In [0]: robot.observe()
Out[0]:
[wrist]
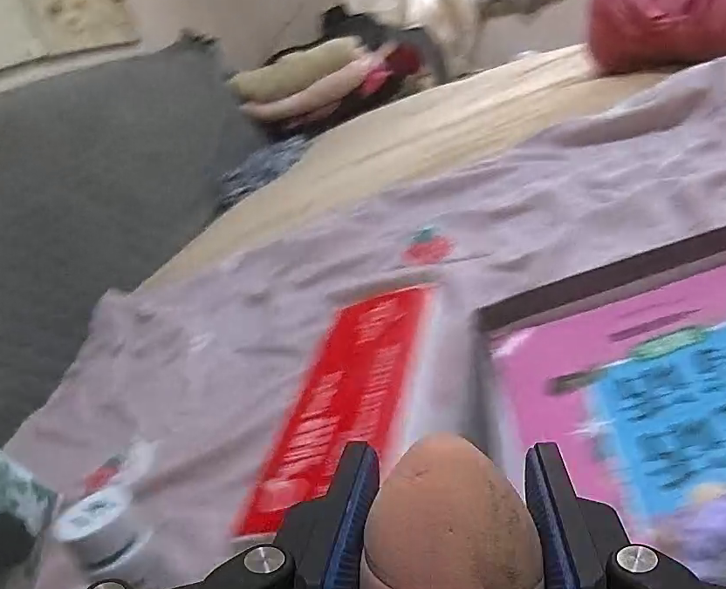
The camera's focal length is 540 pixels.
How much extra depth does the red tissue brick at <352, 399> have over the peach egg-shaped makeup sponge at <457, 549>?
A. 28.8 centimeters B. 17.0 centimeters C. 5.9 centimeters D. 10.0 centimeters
B
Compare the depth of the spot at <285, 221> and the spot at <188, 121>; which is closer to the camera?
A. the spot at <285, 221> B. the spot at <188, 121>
A
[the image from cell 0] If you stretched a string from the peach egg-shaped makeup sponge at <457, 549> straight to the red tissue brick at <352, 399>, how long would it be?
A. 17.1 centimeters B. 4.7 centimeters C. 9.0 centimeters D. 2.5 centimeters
A
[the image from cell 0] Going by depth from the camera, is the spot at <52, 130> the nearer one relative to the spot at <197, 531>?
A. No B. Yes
A
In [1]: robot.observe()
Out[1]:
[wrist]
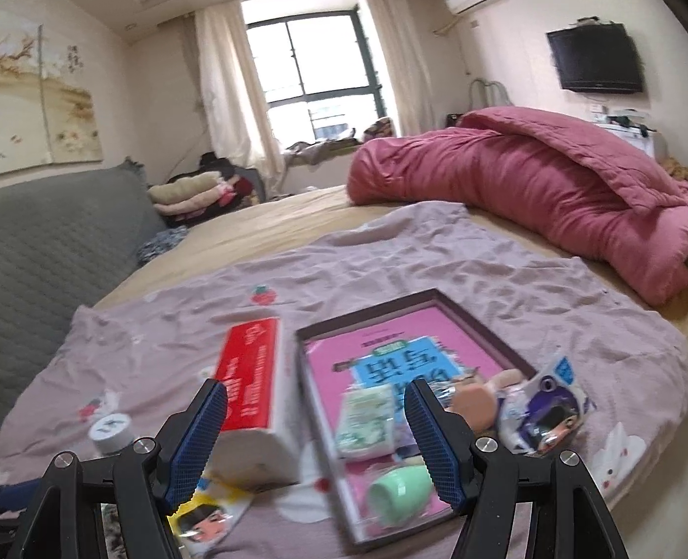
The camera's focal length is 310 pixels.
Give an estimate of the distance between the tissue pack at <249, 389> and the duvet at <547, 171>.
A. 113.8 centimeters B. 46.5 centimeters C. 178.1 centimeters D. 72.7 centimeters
D
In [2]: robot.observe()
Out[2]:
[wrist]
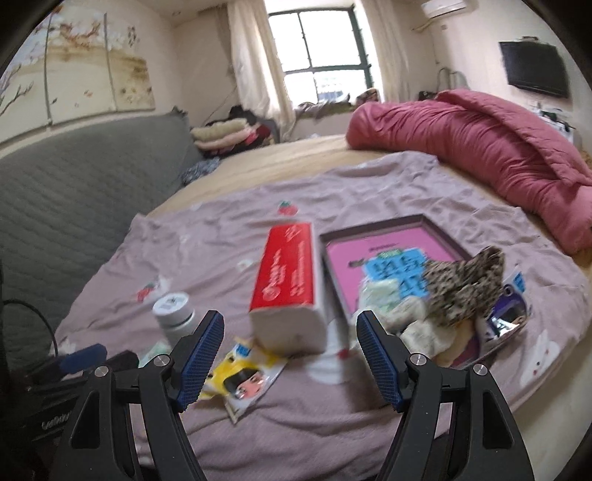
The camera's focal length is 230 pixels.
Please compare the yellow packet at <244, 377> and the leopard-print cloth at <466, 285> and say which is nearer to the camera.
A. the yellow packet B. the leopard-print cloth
B
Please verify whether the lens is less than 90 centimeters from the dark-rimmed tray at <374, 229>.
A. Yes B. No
A
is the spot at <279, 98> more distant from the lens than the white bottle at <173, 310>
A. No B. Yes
B
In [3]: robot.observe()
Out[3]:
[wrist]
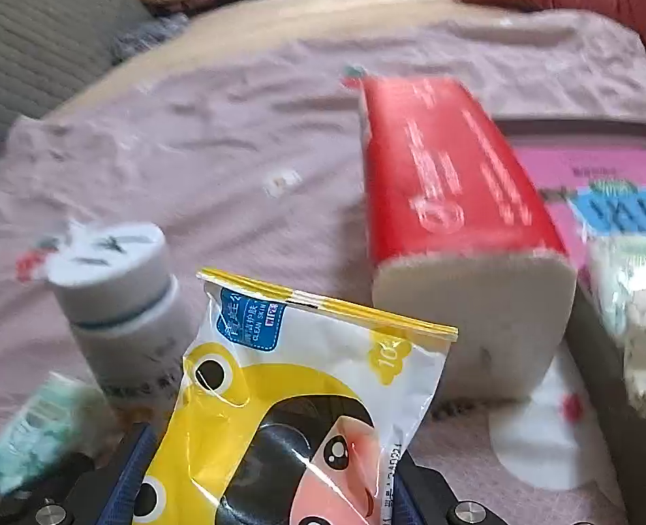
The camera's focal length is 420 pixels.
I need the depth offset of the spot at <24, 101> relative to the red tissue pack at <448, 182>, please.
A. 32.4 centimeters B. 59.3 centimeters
B
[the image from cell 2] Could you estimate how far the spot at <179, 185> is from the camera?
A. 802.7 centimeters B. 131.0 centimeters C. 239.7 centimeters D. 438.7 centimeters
B
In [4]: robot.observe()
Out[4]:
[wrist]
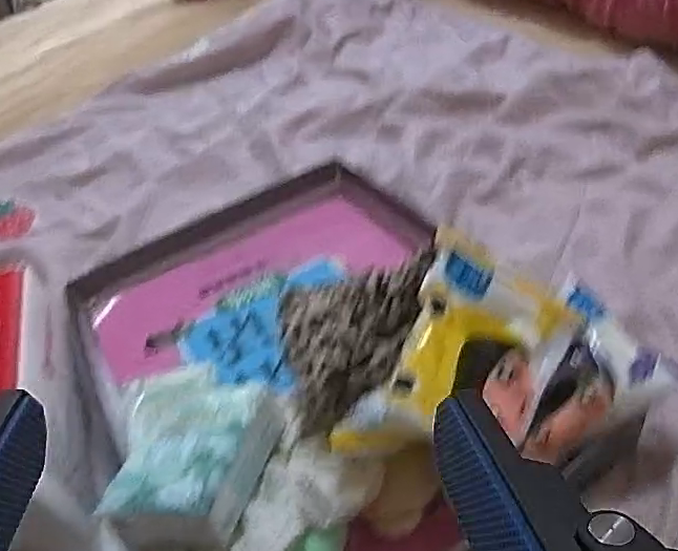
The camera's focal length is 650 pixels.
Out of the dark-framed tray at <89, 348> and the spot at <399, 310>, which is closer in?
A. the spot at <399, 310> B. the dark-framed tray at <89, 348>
A
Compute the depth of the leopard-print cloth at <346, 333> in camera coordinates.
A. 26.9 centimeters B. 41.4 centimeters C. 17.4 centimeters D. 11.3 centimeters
A
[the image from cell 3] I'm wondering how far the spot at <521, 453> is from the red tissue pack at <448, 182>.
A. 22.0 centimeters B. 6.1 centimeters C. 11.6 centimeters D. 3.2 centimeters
C
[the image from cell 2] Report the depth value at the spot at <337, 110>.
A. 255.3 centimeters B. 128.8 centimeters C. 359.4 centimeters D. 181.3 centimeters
A
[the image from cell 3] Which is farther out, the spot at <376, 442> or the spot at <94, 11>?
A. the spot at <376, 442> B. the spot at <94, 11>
B
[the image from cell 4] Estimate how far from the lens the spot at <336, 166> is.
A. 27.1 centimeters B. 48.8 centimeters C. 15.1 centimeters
B
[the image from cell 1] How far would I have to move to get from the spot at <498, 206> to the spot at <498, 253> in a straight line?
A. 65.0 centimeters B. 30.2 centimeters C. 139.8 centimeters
B
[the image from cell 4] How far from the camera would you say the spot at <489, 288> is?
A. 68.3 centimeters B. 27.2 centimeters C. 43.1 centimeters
B
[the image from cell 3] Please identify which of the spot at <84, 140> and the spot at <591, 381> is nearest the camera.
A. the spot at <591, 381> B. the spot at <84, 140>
A
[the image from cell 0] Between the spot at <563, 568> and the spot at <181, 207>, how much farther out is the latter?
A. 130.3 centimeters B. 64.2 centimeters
A
